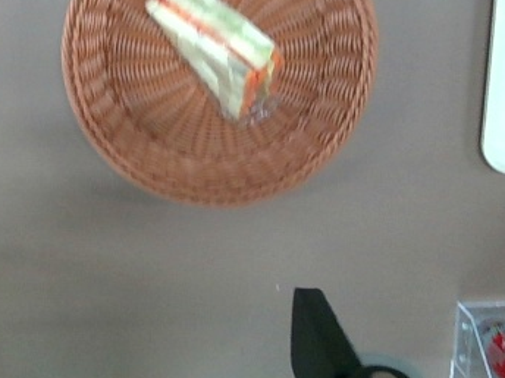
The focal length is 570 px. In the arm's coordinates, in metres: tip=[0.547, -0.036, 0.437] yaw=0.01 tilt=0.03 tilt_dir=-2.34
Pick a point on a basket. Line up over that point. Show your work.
Basket: at (125, 115)
Where the gripper would land: (166, 88)
Error right in the image ≈ -0.041 m
Error up in the image ≈ -0.027 m
Image right, in the arm's axes = (cos(yaw), sin(yaw)) = (cos(0.01), sin(0.01)) = (1.000, 0.010)
Image up, in the arm's axes = (-sin(yaw), cos(yaw)) = (-0.010, 1.000)
Move = error right × image right + error up × image up = -0.041 × (1.000, 0.010) + (-0.027) × (-0.010, 1.000) = (-0.041, -0.027) m
New position = tip + move = (0.547, -0.036) + (-0.041, -0.027) = (0.506, -0.063) m
Length of the move = √((-0.041)² + (-0.027)²) = 0.049 m
Already lined up (within 0.02 m)? 0.049 ≥ 0.02, so no
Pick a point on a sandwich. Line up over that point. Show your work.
Sandwich: at (212, 43)
Where the gripper would land: (166, 88)
Error right in the image ≈ 0.042 m
Error up in the image ≈ 0.051 m
Image right, in the arm's axes = (cos(yaw), sin(yaw)) = (cos(0.01), sin(0.01)) = (1.000, 0.010)
Image up, in the arm's axes = (-sin(yaw), cos(yaw)) = (-0.010, 1.000)
Move = error right × image right + error up × image up = 0.042 × (1.000, 0.010) + 0.051 × (-0.010, 1.000) = (0.041, 0.051) m
New position = tip + move = (0.547, -0.036) + (0.041, 0.051) = (0.588, 0.015) m
Length of the move = √(0.041² + 0.051²) = 0.065 m
Already lined up (within 0.02 m)? 0.065 ≥ 0.02, so no
